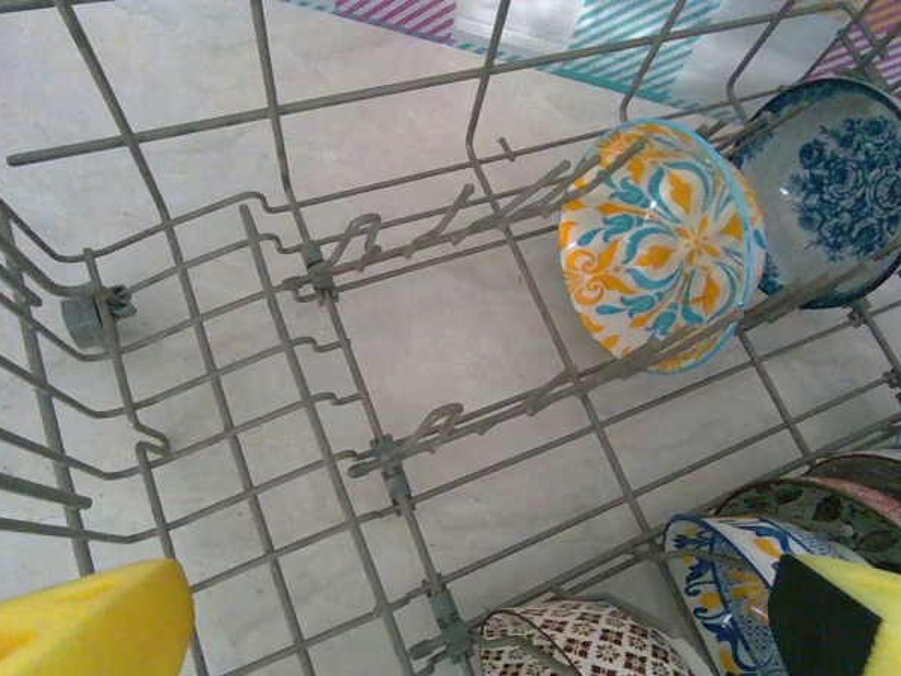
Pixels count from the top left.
Are the robot's fingers to the right of the blue-patterned bowl at [724, 596]? Reply YES or NO.
=> NO
Can you tell me which way the gripper should slide sideways to avoid the round ceramic bowl at [664, 248]?
=> left
In the image, is the round ceramic bowl at [664, 248] up or down from the blue-patterned bowl at [724, 596]?
=> up
